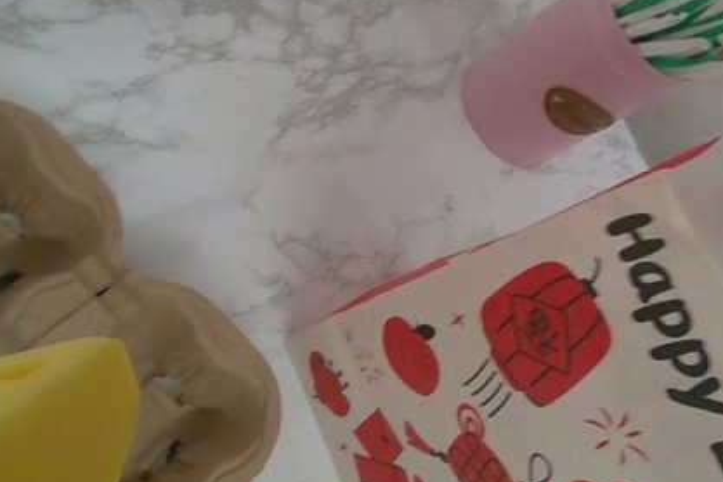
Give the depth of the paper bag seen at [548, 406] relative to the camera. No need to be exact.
25 centimetres.
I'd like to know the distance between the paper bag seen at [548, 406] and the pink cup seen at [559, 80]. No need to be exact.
28 centimetres.
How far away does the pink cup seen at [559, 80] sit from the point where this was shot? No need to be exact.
48 centimetres.
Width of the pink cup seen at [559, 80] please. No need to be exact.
10 centimetres.
